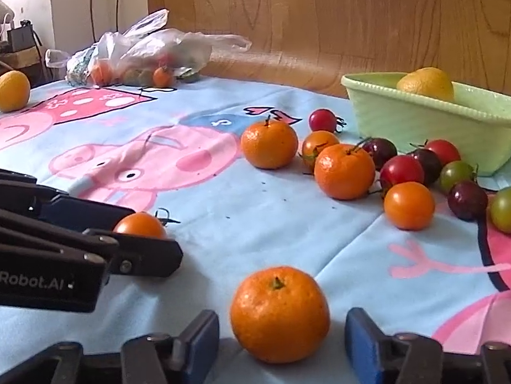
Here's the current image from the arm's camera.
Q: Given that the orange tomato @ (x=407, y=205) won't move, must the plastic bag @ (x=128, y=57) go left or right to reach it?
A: right
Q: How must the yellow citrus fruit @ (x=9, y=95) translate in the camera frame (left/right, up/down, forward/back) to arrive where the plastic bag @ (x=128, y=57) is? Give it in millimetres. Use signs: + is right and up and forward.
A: [168, 65, 76]
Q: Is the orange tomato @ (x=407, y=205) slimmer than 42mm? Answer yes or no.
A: yes
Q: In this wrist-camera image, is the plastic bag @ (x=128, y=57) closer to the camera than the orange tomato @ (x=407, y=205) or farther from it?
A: farther
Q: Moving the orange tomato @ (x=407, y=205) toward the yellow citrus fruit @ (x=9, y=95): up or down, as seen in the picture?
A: up
